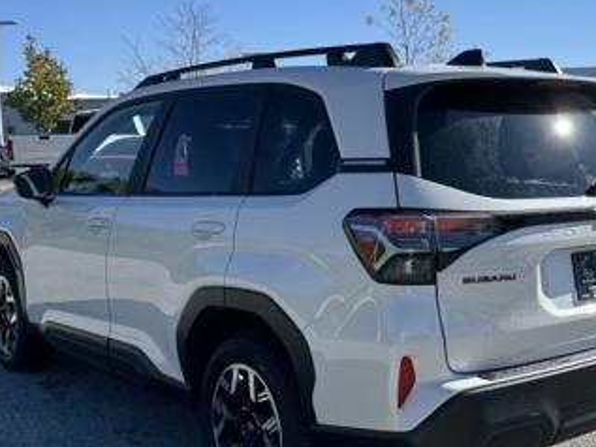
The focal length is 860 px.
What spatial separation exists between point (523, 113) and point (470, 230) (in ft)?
2.28

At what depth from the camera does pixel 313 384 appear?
3.13m

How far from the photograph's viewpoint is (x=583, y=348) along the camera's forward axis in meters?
3.12

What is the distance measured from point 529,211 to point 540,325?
41 centimetres

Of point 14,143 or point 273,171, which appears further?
point 14,143

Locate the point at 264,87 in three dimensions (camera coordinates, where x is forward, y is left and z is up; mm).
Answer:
(3691, 136, 572)

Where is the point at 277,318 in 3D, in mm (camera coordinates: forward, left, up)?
(3257, 74, -357)

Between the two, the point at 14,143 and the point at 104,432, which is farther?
the point at 14,143

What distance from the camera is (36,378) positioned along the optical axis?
5844mm

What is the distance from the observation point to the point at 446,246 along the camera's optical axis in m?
2.84

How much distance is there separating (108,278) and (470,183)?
223 cm

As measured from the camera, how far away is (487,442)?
112 inches

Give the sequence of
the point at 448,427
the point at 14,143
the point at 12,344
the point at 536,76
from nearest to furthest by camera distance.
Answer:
the point at 448,427 → the point at 536,76 → the point at 12,344 → the point at 14,143

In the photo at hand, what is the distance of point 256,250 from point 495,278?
3.17ft

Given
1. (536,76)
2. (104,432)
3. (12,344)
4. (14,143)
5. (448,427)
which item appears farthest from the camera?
(14,143)

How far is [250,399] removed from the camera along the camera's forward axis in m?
3.53

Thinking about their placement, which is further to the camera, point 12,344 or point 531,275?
point 12,344

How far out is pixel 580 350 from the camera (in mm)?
3113

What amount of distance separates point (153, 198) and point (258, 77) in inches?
33.1

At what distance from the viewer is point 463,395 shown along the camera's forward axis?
2.80 metres

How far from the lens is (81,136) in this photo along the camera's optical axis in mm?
5032

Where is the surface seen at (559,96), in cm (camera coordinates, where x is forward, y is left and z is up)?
(346, -107, 52)

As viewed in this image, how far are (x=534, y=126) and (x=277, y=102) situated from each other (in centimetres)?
105
